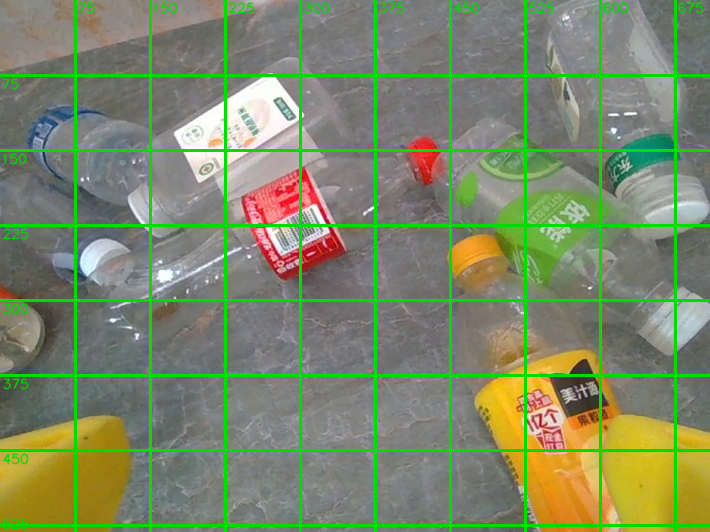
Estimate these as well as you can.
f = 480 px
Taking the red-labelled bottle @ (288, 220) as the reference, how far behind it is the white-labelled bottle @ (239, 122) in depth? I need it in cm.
by 6.0 cm
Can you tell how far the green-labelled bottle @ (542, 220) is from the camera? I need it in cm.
The green-labelled bottle @ (542, 220) sits about 24.6 cm away.
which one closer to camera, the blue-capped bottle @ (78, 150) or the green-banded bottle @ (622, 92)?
The green-banded bottle, I think.
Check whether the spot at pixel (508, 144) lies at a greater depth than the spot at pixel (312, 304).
no
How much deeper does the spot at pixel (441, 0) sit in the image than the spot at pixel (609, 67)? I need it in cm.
14.7 cm farther.
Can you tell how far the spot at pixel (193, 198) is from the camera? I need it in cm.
32.4 cm, roughly.
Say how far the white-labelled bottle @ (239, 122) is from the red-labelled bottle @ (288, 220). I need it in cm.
Roughly 10.7 cm in a straight line.
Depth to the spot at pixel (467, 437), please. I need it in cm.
I'd say 26.1 cm.
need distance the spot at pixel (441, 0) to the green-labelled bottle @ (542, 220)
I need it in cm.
Roughly 28.4 cm in a straight line.
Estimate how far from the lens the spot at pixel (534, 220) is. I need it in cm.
Roughly 24.7 cm from the viewpoint.
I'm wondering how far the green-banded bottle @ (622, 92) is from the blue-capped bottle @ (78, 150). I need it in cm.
I get 36.3 cm.
